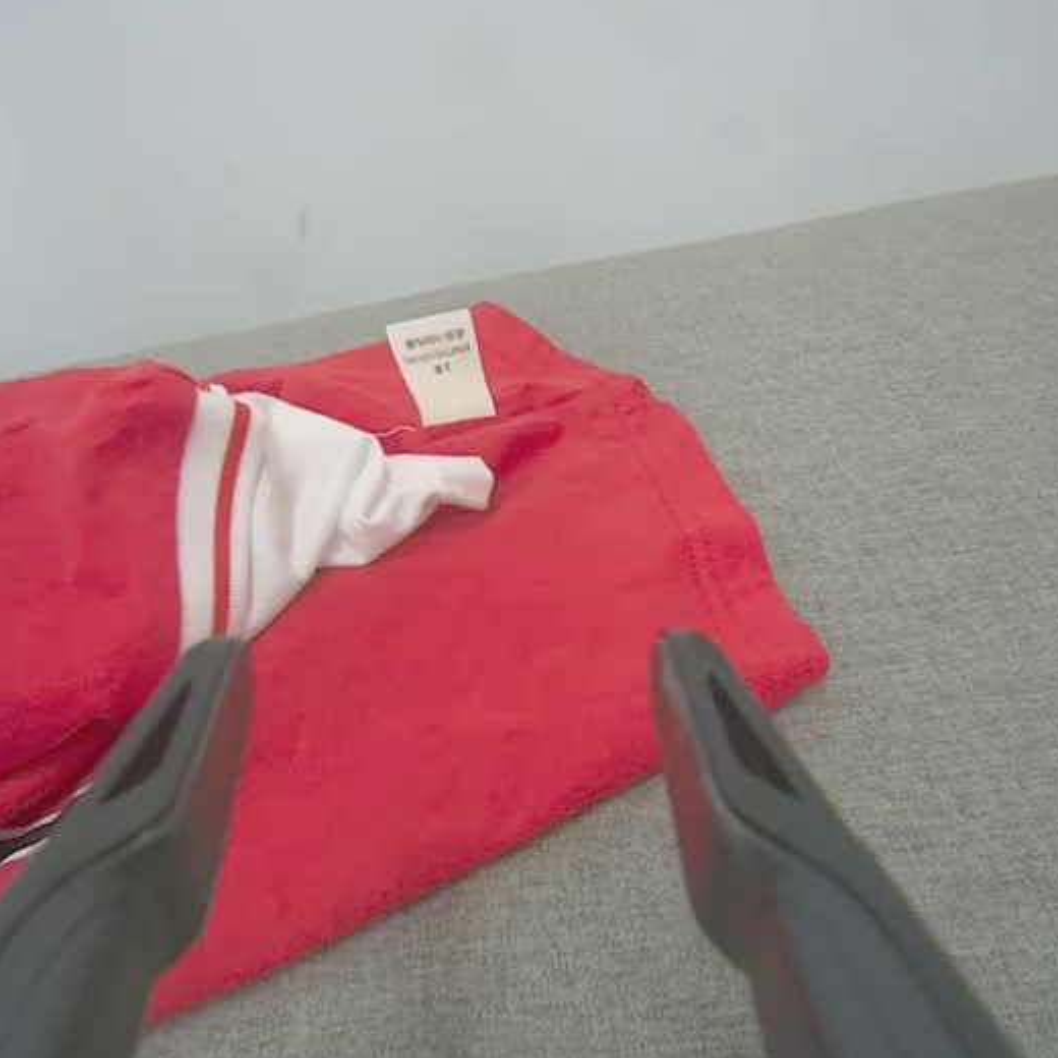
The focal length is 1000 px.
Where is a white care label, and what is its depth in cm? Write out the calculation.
Position in the image: (434, 340)
Edges: (427, 318), (453, 421)
Size in pixels = √((453 - 427)² + (421 - 318)²) = 106 px
True size ≈ 3.1 cm
Depth = focal length × true size / size in pixels = 1000 × 3.1 / 106 = 29.2 cm
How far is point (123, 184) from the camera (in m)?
0.567
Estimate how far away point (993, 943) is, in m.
0.167
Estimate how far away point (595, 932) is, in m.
0.181
